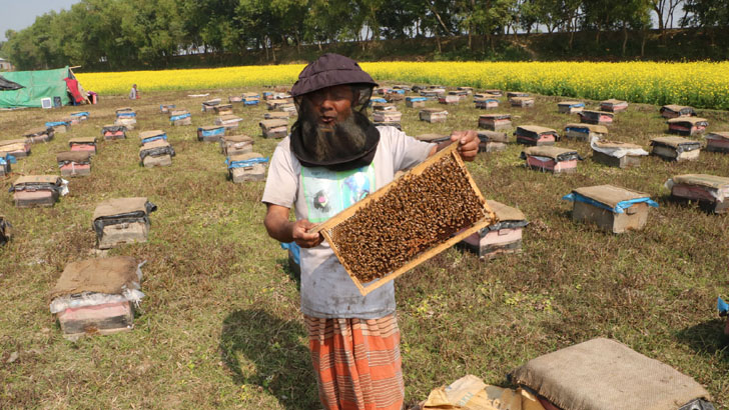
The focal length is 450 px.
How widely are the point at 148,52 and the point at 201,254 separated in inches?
2964

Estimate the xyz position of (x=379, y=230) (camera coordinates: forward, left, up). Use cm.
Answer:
(258, -8, -15)

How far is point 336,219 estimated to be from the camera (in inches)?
91.1

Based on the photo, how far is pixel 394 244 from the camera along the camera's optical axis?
8.52 ft

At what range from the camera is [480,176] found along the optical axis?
9.48m

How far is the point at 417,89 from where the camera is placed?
2448 cm

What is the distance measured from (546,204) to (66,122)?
1848cm

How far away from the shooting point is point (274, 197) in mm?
2521

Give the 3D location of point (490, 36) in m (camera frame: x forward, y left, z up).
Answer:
(47.56, -13.36, 17.93)

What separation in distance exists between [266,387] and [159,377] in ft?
3.26

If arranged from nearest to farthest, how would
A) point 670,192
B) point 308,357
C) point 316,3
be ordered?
1. point 308,357
2. point 670,192
3. point 316,3

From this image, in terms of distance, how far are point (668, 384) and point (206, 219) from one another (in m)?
6.92

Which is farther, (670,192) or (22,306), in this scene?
(670,192)

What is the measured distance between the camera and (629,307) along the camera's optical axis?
4613mm

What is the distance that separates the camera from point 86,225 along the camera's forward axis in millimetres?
7727

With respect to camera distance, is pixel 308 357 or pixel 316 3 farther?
pixel 316 3

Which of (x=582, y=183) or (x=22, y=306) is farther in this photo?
(x=582, y=183)

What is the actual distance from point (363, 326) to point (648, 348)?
9.80 feet

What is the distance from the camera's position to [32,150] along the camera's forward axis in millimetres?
14141

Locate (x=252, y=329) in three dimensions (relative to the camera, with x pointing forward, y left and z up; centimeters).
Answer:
(462, 115, -129)

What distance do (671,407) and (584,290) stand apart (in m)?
2.61

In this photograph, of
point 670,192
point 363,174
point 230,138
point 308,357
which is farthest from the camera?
point 230,138

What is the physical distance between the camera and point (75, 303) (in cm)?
448
